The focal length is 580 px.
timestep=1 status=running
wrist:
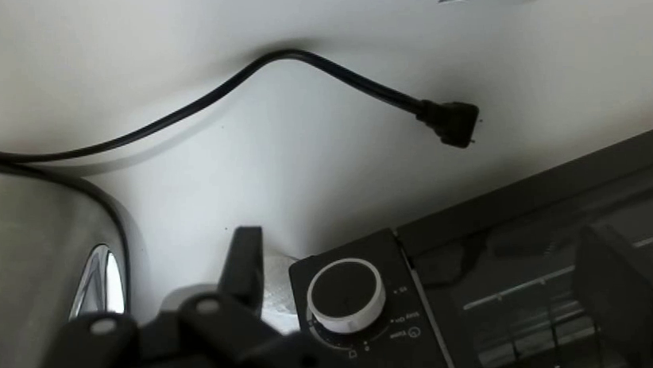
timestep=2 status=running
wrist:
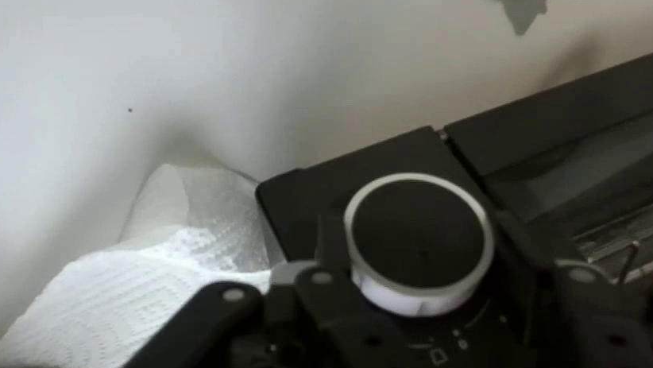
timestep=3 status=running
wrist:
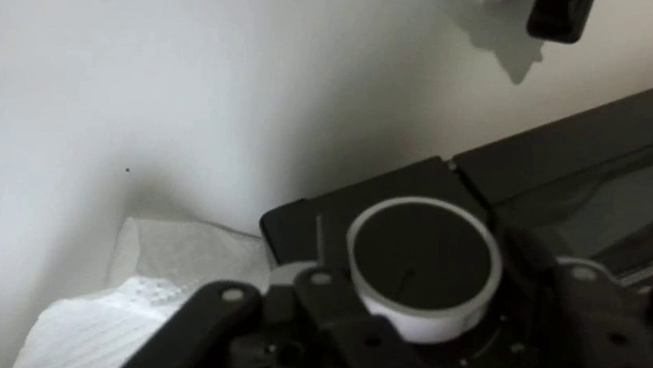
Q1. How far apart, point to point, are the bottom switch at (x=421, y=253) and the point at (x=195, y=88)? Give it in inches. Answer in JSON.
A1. {"answer_in": 3}

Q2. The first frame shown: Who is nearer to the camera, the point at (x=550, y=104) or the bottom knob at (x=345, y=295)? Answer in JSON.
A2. {"answer": "bottom knob at (x=345, y=295)"}

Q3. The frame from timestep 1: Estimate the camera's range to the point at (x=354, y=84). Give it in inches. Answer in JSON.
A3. {"answer_in": 12}

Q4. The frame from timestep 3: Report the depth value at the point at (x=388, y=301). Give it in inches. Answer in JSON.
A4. {"answer_in": 6}

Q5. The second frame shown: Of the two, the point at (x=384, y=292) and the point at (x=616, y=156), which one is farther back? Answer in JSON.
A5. {"answer": "point at (x=616, y=156)"}

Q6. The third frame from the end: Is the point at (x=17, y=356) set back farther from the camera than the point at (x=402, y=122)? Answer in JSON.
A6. {"answer": false}

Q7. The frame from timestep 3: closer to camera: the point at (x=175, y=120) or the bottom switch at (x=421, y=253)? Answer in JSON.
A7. {"answer": "bottom switch at (x=421, y=253)"}

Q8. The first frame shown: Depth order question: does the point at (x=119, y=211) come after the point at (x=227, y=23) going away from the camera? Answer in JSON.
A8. {"answer": true}

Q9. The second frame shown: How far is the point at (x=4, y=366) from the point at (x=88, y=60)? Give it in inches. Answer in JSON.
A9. {"answer_in": 5}

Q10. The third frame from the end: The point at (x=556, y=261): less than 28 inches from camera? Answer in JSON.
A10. {"answer": true}

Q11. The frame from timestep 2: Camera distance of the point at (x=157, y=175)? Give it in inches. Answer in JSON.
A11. {"answer_in": 8}

